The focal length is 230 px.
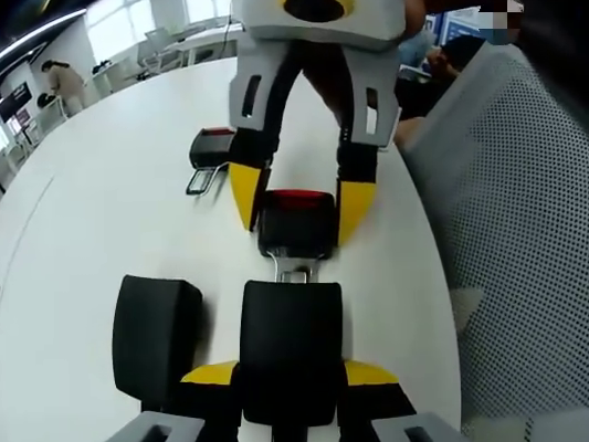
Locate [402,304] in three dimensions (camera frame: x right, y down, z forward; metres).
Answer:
(0.075, 0.055, 0.141)

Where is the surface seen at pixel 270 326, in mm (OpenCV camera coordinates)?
(-11, 49, 102)

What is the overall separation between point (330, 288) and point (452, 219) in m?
0.146

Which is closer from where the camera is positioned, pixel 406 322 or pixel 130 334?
pixel 130 334

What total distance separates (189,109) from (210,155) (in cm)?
16.7

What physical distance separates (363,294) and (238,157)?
0.123m

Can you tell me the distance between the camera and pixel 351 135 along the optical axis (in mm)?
132

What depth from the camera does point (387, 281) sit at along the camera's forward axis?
15.1 cm

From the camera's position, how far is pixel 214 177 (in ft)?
0.674

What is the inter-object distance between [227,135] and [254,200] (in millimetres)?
96

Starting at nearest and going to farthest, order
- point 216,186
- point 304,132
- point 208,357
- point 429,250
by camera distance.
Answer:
point 208,357, point 429,250, point 216,186, point 304,132

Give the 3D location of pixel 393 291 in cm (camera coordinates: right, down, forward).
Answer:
(6.9, 4.7, 14.7)

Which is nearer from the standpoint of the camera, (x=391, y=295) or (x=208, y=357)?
(x=208, y=357)

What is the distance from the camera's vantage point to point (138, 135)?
0.896ft

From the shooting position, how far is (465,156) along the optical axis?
168mm

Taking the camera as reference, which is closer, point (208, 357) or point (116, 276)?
point (208, 357)

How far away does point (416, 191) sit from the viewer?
0.202m

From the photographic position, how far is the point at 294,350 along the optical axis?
0.095 metres

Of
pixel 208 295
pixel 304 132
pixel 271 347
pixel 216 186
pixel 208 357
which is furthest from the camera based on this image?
pixel 304 132

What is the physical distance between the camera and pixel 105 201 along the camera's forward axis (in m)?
0.197

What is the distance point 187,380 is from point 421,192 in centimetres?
24.9

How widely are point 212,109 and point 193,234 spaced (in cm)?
21.4

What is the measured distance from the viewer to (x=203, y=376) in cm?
7.7
